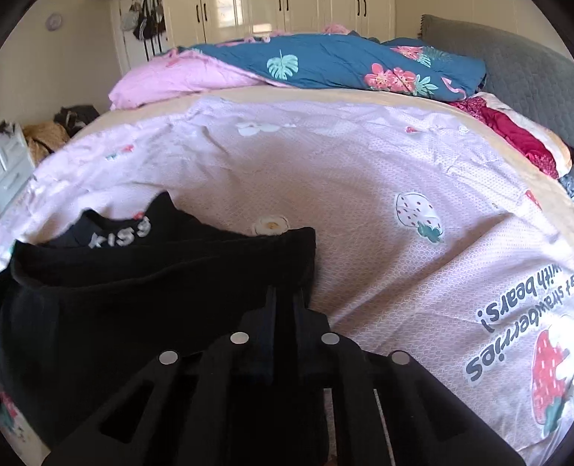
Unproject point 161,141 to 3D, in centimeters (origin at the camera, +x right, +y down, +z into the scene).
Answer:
(-22.9, -16.8, 35.0)

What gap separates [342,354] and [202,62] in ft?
3.35

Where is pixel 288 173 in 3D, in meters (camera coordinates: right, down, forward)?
(0.002, -0.066, 0.248)

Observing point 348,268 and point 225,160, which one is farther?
point 225,160

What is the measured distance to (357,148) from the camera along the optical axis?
0.28 m

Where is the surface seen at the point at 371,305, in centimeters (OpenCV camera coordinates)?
(5.5, 4.7, 13.7)

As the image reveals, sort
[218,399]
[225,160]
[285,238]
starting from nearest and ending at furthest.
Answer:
[218,399] < [285,238] < [225,160]

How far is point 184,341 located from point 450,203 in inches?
11.12

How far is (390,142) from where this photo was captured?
0.29 metres

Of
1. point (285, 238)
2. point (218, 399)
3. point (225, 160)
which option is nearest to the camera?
point (218, 399)

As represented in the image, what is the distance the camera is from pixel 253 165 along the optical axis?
0.27m

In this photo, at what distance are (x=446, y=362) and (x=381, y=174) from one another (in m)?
0.20

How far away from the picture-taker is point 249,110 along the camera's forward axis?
1.238ft

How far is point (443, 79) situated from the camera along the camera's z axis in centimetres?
57.4

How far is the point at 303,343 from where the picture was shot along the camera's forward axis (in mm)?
77

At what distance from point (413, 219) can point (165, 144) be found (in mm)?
389

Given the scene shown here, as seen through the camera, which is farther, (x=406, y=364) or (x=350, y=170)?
(x=350, y=170)

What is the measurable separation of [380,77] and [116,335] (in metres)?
0.88

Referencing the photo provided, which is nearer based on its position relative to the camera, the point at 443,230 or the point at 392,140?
the point at 443,230

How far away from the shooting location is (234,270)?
14.6 centimetres

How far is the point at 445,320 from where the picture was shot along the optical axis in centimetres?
12.4

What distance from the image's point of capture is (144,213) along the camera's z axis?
19.4cm

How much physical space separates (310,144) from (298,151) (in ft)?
0.07
